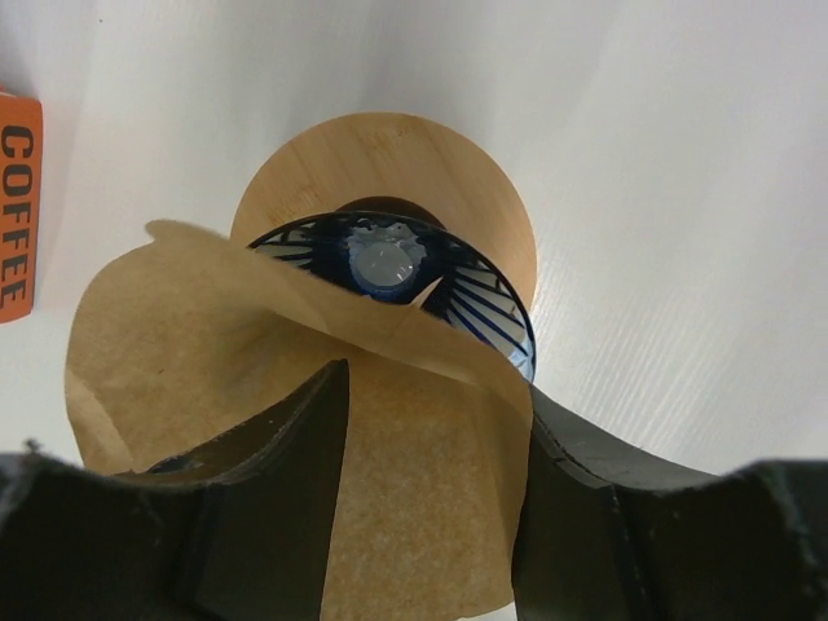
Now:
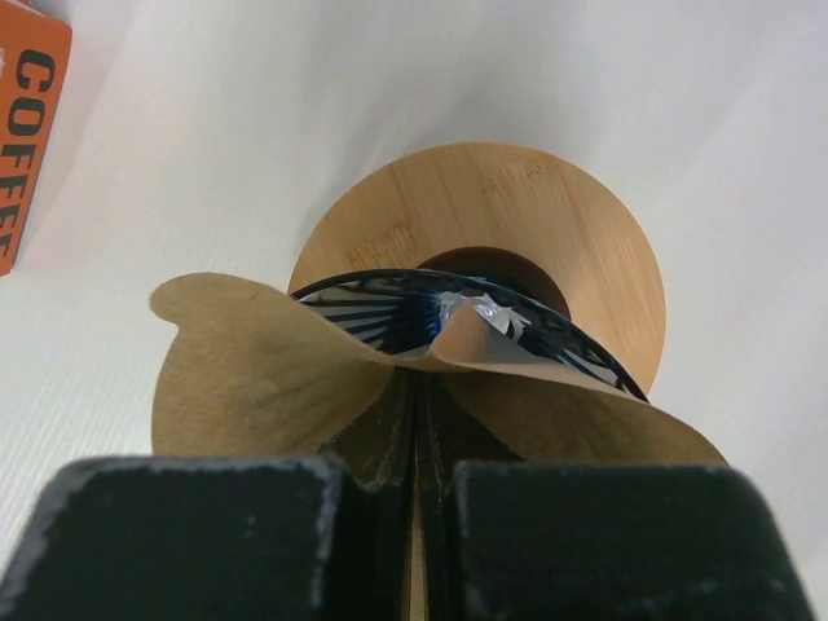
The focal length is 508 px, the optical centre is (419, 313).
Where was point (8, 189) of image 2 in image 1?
[14, 241]
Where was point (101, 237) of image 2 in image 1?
[98, 268]
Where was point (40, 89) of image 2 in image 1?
[24, 156]
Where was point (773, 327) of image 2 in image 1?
[695, 231]
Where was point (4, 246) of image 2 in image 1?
[21, 290]
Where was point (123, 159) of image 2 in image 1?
[103, 199]
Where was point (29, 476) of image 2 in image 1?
hidden
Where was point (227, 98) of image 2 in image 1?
[176, 131]
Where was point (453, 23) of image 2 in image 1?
[349, 27]
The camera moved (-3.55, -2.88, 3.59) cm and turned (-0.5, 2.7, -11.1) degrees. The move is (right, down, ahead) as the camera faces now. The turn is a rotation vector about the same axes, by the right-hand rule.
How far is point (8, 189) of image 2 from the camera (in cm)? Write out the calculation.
In image 1: (14, 241)
Lens distortion: small
With the camera's turn undone = (14, 241) rotated by (0.5, -2.7, 11.1) degrees = (-4, 151)
Parallax in y = 151 - 189 = -38 px
Pixels from centre = 151 - 313 = -162 px
Depth = (focal length * move down - pixels from centre * move ahead) / parallax = (508 * (-2.88) - (-162) * 3.59) / (-38) = (-1463.04 - (-581.58)) / (-38) = -881.46 / (-38) = 23.2 cm
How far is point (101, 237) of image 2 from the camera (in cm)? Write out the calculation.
In image 1: (98, 268)
Lens distortion: small
With the camera's turn undone = (98, 268) rotated by (0.5, -2.7, 11.1) degrees = (79, 197)
Parallax in y = 197 - 237 = -40 px
Pixels from centre = 197 - 313 = -116 px
Depth = (focal length * move down - pixels from centre * move ahead) / parallax = (508 * (-2.88) - (-116) * 3.59) / (-40) = (-1463.04 - (-416.44)) / (-40) = -1046.6 / (-40) = 26.2 cm
